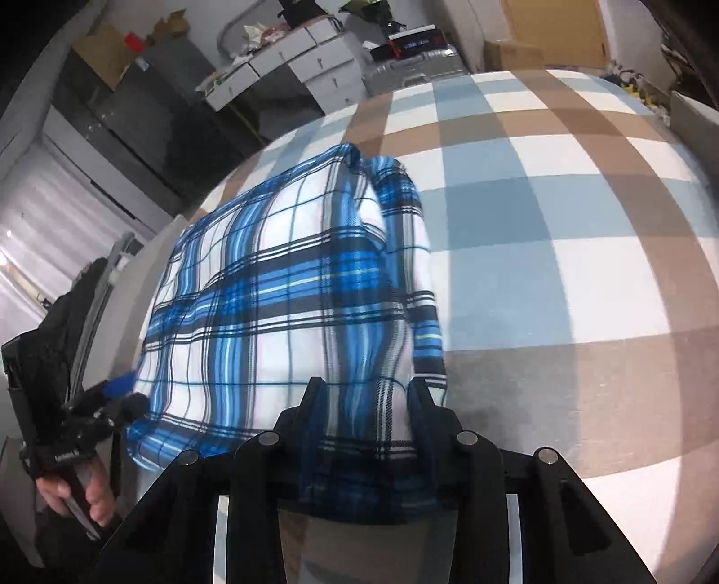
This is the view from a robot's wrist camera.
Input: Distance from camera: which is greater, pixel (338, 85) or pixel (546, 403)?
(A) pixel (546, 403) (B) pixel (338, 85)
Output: B
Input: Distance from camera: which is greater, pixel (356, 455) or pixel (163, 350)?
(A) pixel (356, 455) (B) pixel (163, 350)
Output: B
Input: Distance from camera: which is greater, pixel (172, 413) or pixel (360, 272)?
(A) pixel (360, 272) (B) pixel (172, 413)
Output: B
